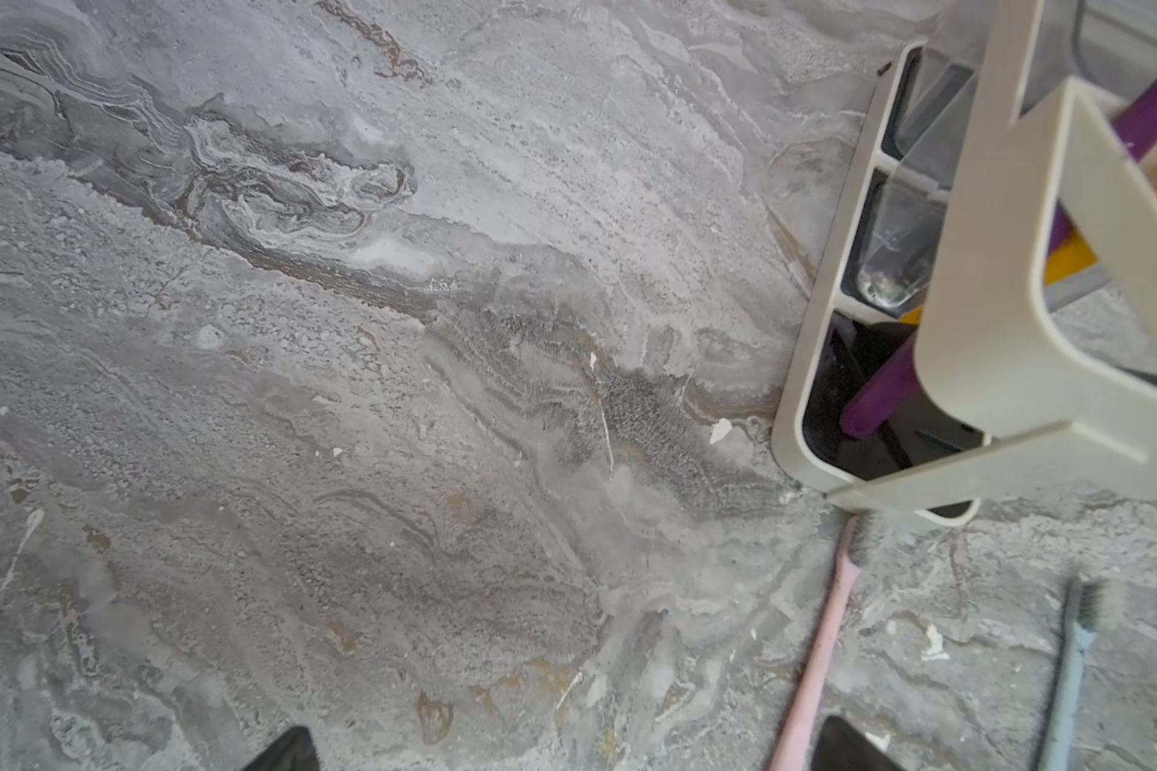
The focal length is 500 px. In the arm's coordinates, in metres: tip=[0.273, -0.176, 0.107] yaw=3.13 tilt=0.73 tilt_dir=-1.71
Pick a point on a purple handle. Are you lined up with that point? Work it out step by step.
Purple handle: pixel (1143, 127)
Spot straight below the gripper: (536, 670)
Gap right in the image ~ 0.135 m
Gap up in the image ~ 0.125 m
Image right, in the arm's axes = (cos(yaw), sin(yaw)) = (cos(3.13), sin(3.13)) = (-1.000, 0.012)
Image up, in the arm's axes = (-sin(yaw), cos(yaw)) = (-0.012, -1.000)
Move = gap right * image right + gap up * image up = 0.135 * (-1.000, 0.012) + 0.125 * (-0.012, -1.000) = (-0.137, -0.123) m
Goal = tip + move = (0.273, -0.176) + (-0.137, -0.123) = (0.136, -0.299) m
Length of the move = sqrt((-0.137)**2 + (-0.123)**2) = 0.184 m
Lined up (within 0.02 m)? 0.184 >= 0.02, so no
